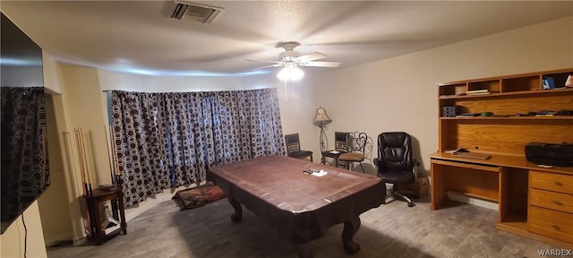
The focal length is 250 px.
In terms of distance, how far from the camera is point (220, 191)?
4.38 meters

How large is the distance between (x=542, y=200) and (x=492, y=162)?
506 millimetres

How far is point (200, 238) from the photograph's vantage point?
2.94m

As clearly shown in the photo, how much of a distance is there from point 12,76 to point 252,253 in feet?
7.45

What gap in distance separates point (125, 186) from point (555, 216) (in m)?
5.02

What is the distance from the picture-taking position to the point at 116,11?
168 cm

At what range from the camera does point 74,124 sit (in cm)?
313

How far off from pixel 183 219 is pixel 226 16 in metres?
2.85

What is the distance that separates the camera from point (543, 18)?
2482 mm

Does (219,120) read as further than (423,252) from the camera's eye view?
Yes

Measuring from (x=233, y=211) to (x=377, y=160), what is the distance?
2.31 metres

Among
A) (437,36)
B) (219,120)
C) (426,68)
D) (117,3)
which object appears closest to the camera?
(117,3)

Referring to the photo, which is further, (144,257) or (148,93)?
(148,93)

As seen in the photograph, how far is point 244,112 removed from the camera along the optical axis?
16.8 feet

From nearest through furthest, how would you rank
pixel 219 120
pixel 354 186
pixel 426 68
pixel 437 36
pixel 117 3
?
pixel 117 3 → pixel 354 186 → pixel 437 36 → pixel 426 68 → pixel 219 120

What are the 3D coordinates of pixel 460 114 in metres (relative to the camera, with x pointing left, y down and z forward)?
(-2.34, -0.20, 3.35)

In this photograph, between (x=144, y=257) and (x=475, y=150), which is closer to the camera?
(x=144, y=257)

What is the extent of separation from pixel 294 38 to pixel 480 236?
9.21 feet

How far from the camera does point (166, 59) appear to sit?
10.4 feet

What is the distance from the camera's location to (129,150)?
3.69 metres

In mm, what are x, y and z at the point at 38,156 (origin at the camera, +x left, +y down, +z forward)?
(1412, 155, 1420)

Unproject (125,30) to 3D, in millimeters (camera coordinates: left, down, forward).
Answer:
(1312, -808, 2041)

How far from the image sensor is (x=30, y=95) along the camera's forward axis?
4.62 ft
